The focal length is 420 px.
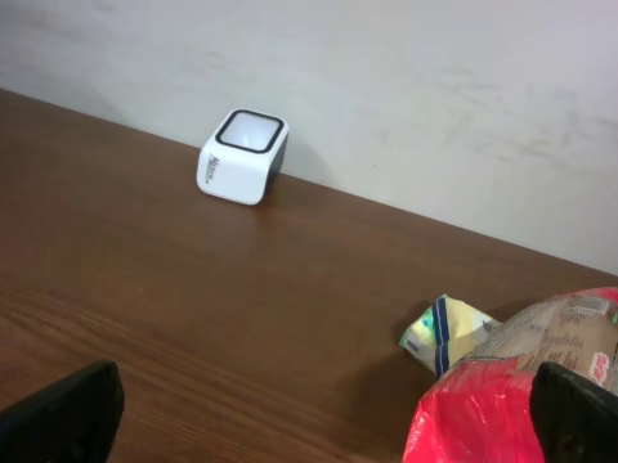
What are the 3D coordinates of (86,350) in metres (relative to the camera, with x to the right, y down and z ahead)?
(-0.159, 0.085, 0.304)

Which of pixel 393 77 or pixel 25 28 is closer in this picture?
pixel 393 77

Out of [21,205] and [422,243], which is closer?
[21,205]

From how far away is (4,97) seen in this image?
715mm

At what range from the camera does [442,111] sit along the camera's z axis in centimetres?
55.9

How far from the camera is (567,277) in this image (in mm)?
545

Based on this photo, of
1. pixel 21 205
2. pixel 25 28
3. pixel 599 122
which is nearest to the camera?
pixel 21 205

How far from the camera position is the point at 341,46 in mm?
563

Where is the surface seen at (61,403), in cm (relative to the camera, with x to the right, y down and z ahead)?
(-4.4, 3.1, 7.6)

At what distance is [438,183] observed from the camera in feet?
1.969

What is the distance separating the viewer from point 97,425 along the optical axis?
3.44 inches

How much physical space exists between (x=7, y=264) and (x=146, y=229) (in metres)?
0.126

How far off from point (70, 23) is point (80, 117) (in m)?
0.143

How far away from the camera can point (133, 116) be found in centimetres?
70.0

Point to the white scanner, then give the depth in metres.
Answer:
[243, 157], 0.523 metres

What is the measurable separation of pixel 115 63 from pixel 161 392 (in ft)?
1.894

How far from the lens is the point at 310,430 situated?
280mm

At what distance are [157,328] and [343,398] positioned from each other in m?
0.154
